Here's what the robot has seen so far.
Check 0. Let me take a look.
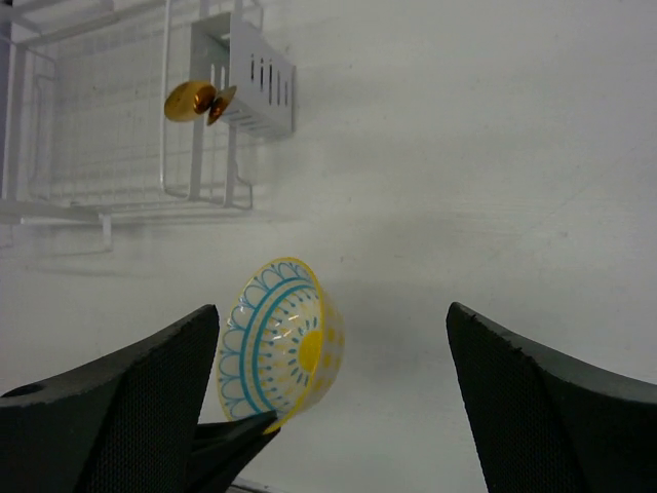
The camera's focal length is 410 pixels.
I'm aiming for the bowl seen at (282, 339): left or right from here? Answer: Left
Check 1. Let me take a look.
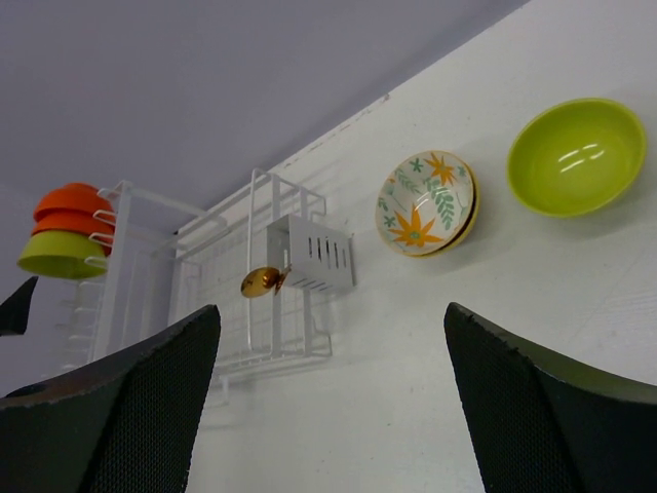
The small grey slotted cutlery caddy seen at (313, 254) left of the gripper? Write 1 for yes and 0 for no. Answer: 1
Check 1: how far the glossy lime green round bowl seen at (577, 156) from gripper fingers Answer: 0.351 metres
